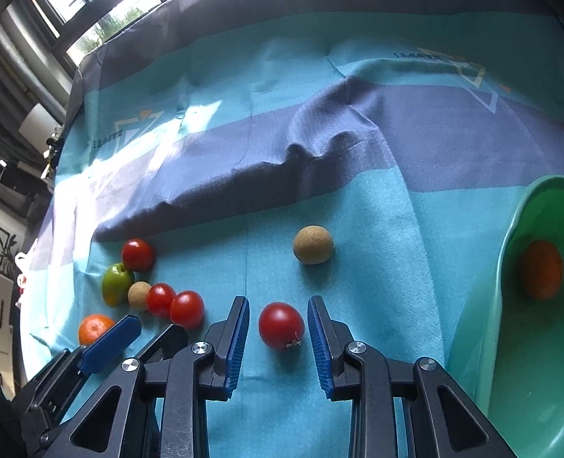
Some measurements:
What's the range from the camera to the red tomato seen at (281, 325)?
12.7 cm
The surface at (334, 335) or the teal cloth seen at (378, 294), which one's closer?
the surface at (334, 335)
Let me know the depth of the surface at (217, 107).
30.2 cm
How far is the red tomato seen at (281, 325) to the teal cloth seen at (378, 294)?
5.7 cm
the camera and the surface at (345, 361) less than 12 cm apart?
yes
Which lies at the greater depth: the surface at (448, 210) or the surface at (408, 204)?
the surface at (448, 210)
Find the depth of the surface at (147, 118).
36.3 cm
